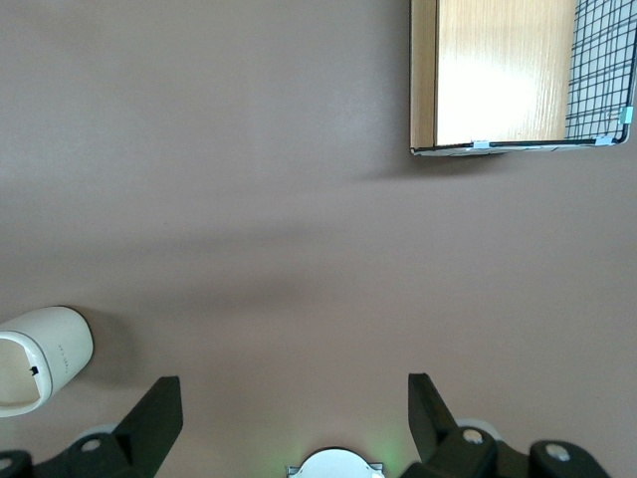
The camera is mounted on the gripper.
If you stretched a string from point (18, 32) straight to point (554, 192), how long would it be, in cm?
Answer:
About 88.7 cm
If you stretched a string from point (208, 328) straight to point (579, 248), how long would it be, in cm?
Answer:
About 65.6 cm
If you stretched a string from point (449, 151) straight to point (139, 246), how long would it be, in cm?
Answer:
About 51.5 cm
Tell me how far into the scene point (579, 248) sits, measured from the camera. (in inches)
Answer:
About 25.4 in
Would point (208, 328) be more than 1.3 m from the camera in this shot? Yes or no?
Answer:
No
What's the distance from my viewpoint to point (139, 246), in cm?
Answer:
About 65.0 cm
